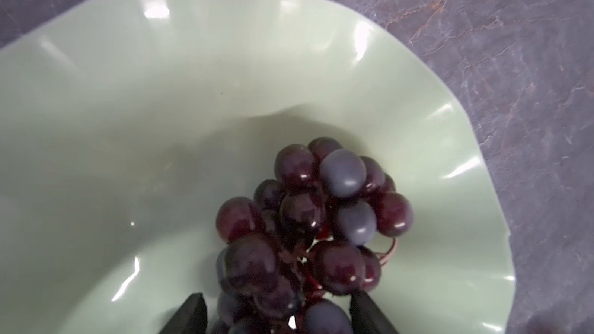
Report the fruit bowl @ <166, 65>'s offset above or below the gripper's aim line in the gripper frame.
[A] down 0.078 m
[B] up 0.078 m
[B]

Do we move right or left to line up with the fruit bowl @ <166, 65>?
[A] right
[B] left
[B]

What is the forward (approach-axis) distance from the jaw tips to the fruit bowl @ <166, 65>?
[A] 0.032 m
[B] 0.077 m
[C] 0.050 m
[A]

